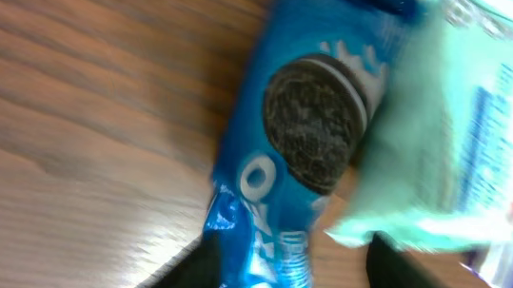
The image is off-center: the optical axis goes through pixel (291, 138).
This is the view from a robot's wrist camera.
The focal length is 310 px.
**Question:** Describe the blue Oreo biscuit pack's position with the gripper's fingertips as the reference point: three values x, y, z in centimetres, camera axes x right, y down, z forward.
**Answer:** (0.8, -5.0, 0.7)

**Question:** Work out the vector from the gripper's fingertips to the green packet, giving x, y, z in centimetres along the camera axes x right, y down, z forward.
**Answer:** (6.1, -3.2, 1.6)

